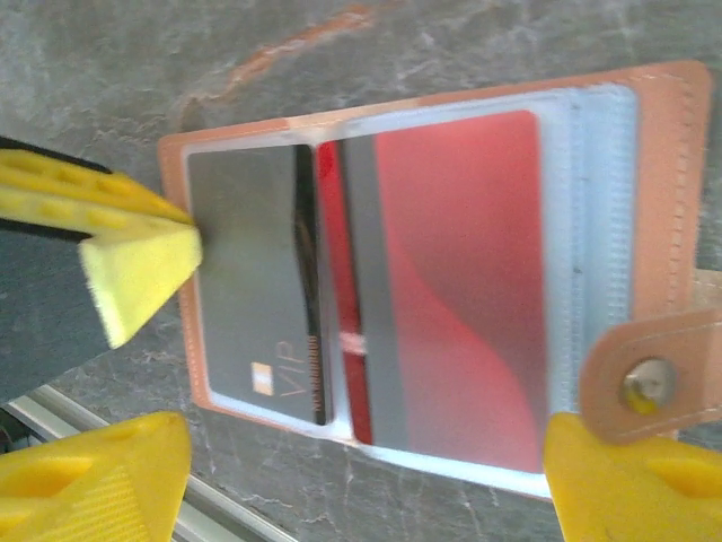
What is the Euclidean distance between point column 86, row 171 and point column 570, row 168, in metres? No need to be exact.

Roughly 0.14 m.

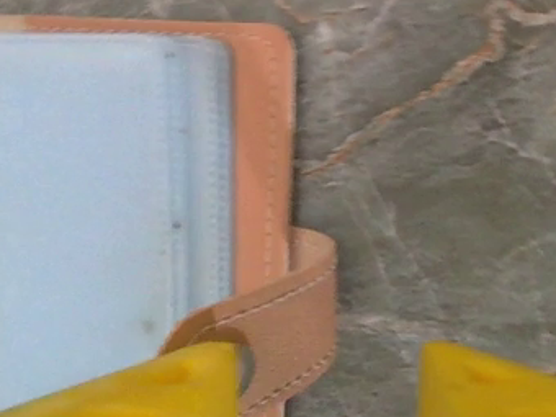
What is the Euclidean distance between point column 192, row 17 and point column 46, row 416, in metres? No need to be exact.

Roughly 0.08 m.

